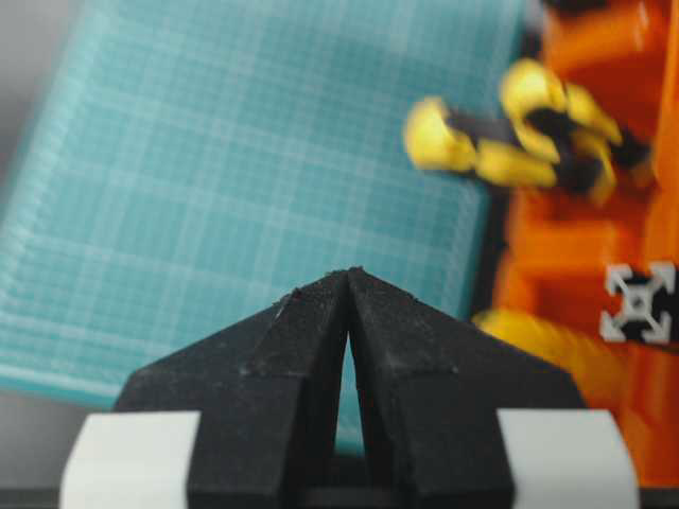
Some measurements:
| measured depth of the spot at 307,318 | 11.3 centimeters |
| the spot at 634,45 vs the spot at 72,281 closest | the spot at 634,45 |
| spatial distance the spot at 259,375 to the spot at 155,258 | 35.3 centimeters |
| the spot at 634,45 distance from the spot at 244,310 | 26.0 centimeters |
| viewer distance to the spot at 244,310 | 43.2 centimeters |
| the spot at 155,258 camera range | 42.4 centimeters |
